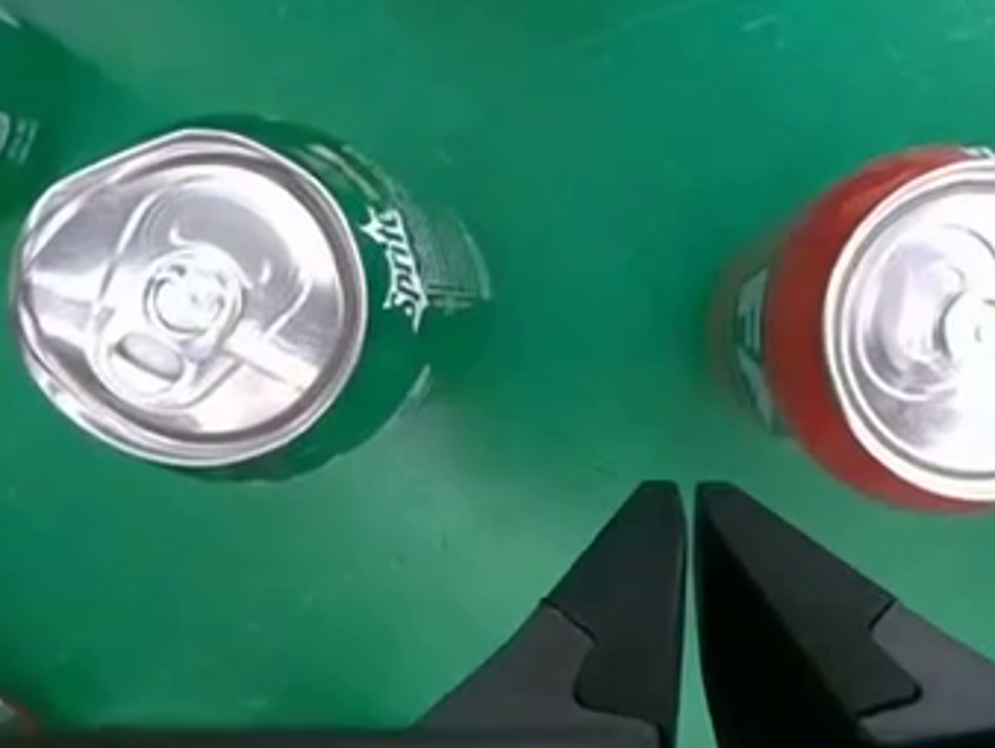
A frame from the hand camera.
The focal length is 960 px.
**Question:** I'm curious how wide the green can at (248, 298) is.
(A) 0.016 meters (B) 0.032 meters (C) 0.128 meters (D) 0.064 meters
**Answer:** (D) 0.064 meters

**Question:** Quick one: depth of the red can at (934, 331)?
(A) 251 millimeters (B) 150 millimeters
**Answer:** (B) 150 millimeters

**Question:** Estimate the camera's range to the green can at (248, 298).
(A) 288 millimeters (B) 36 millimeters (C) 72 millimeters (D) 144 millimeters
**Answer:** (D) 144 millimeters

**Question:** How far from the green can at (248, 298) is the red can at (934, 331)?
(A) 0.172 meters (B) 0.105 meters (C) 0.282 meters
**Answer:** (B) 0.105 meters

